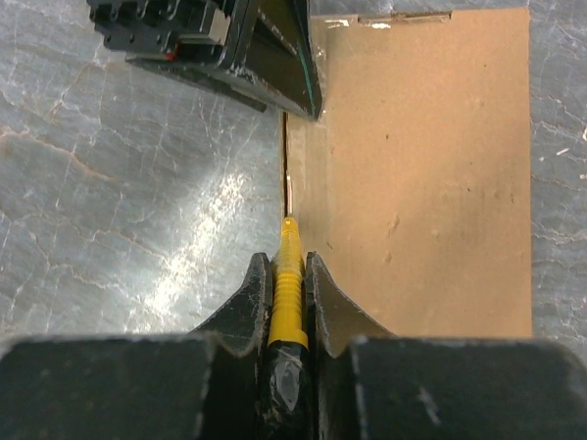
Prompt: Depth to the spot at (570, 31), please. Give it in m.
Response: 0.23

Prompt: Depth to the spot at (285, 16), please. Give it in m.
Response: 0.16

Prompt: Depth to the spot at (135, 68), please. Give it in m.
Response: 0.25

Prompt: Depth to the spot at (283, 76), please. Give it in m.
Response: 0.17

